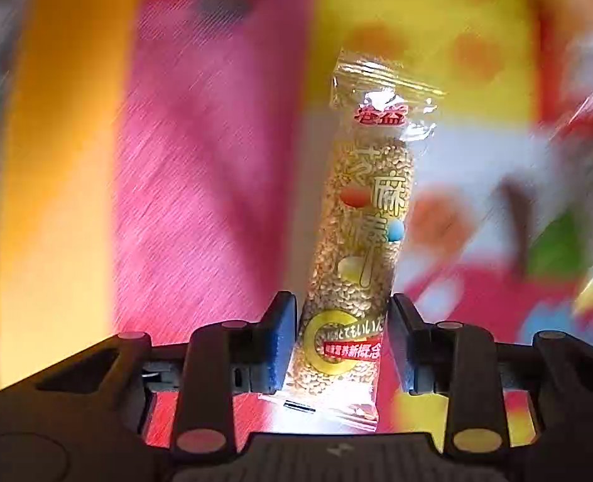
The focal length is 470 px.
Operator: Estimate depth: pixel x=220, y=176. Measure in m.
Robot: 0.187
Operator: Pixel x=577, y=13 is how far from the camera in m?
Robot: 0.141
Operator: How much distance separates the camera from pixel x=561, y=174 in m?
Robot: 0.170
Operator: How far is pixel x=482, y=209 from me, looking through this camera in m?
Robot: 0.175
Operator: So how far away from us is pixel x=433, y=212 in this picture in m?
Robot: 0.177
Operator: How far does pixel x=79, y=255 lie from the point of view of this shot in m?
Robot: 0.180
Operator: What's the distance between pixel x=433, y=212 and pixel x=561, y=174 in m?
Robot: 0.058
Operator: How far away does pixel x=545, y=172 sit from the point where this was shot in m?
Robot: 0.171
